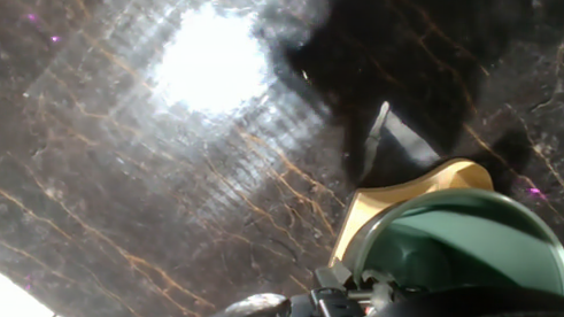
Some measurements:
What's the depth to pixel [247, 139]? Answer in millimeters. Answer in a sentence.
It's about 409 millimeters away.

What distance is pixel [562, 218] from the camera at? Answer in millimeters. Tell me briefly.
Close to 436 millimeters.

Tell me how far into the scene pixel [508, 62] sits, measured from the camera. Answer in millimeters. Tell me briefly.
395 millimeters from the camera.

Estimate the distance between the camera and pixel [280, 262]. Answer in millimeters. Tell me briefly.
Somewhere near 443 millimeters.

